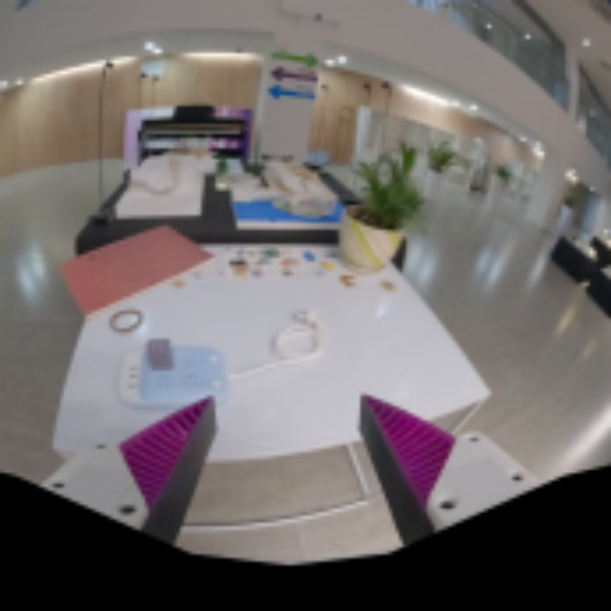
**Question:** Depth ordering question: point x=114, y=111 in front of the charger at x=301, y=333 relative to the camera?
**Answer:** no

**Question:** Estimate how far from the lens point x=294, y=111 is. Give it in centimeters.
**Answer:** ~318 cm

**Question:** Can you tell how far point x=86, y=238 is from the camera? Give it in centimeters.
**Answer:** ~83 cm

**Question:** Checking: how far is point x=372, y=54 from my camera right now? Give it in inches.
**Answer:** ~114 in

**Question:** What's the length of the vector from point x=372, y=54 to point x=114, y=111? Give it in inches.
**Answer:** ~175 in

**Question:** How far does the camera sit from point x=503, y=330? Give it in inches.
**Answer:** ~89 in

